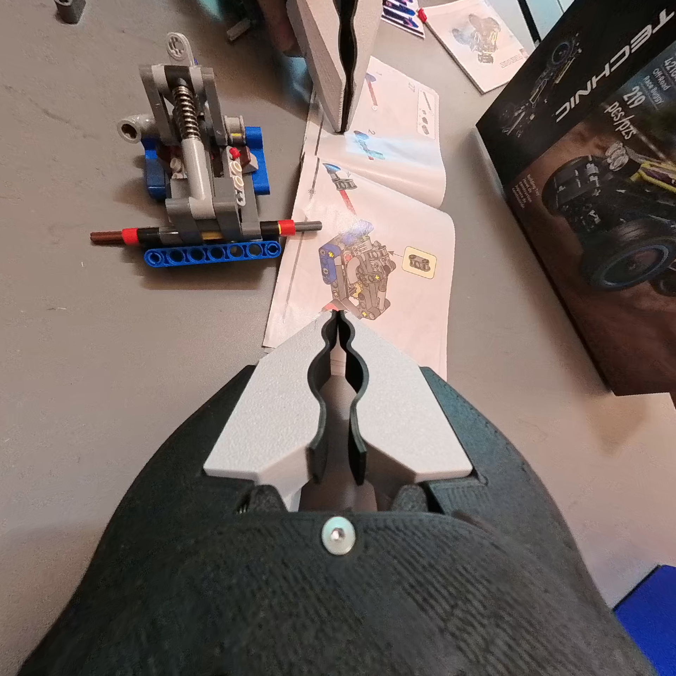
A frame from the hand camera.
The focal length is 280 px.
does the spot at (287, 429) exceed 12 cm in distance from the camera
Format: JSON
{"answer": false}

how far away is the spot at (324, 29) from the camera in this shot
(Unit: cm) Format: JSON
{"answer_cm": 15.9}

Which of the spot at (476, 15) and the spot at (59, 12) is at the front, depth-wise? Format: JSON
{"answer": "spot at (59, 12)"}

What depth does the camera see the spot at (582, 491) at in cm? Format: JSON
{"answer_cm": 18.6}

